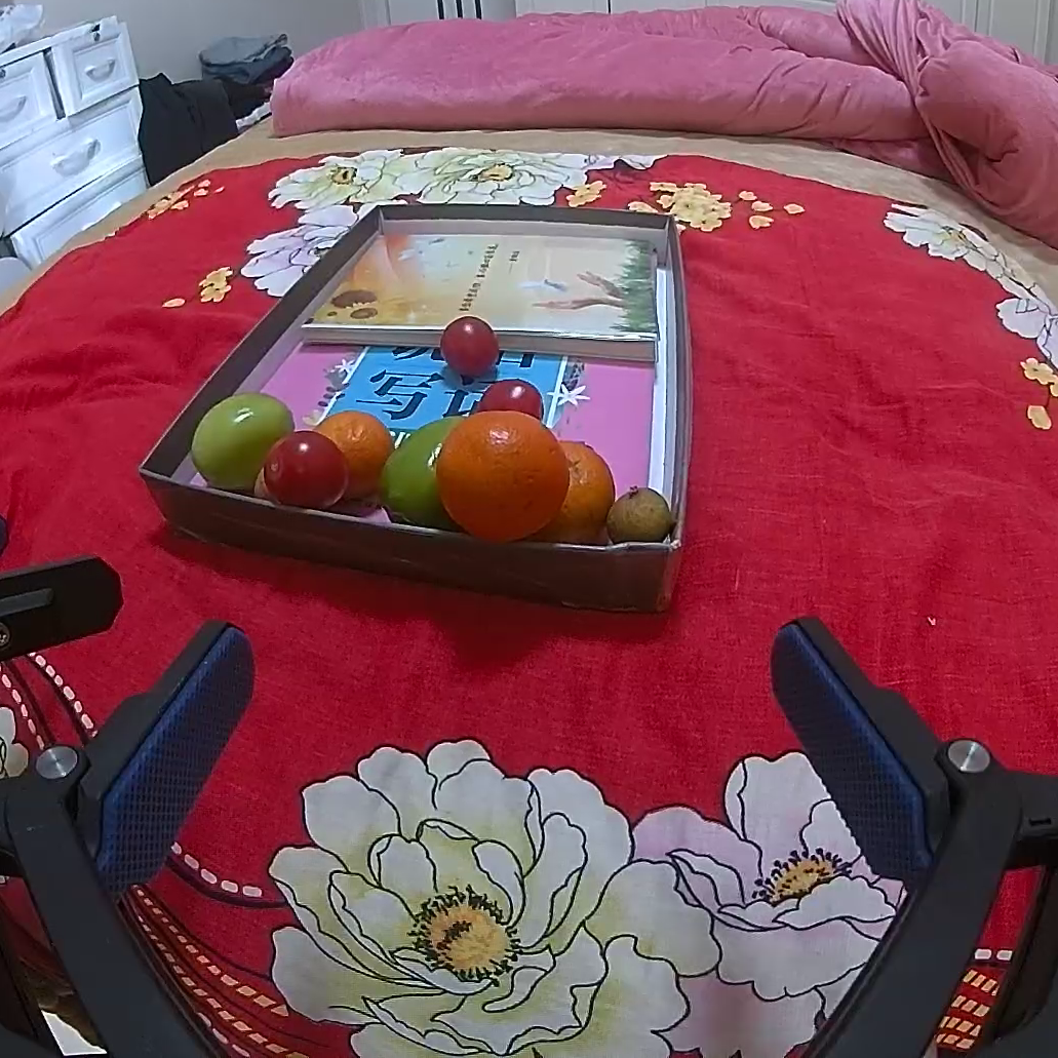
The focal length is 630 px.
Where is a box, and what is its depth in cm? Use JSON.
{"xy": [634, 578], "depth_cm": 20.8}
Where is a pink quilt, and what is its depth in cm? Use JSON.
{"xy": [931, 82], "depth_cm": 49.1}
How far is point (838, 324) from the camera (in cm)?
33.7
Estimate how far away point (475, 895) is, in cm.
14.9
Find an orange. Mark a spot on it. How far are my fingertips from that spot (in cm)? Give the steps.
Where the fingertips would meet: pixel (522, 616), depth ≈ 12.9 cm
Orange: pixel (503, 467), depth ≈ 18.9 cm
Ahead = object depth − fingertip depth = 18.9 − 12.9 = 6.0 cm
Right of the fingertips ≈ -0.5 cm
Down from the fingertips ≈ -2.9 cm
Total distance = √(ahead² + right² + down²) = √(6.0² + (-0.5)² + (-2.9)²) = 6.7 cm
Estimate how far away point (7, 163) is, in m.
0.953
